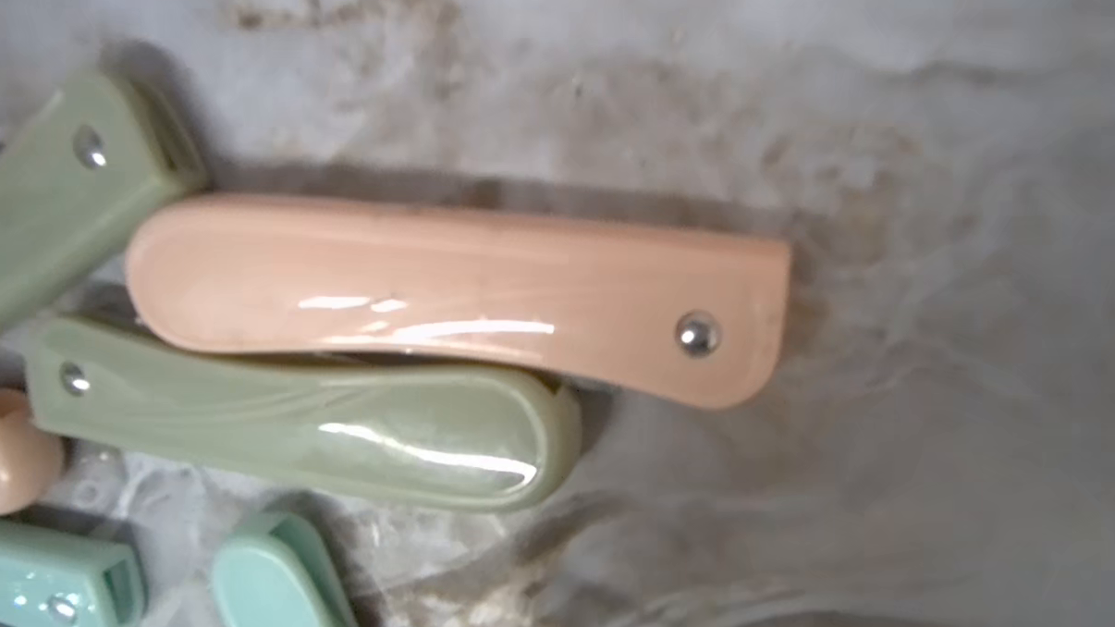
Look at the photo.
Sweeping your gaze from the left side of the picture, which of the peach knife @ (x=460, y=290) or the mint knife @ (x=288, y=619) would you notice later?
the peach knife
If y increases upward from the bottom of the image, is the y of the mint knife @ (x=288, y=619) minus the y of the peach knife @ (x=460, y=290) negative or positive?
negative
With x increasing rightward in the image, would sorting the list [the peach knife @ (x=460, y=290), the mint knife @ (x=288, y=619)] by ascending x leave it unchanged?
no
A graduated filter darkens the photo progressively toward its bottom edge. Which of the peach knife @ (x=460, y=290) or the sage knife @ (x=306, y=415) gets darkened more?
the sage knife
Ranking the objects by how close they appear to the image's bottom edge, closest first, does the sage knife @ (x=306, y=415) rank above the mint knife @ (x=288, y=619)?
no
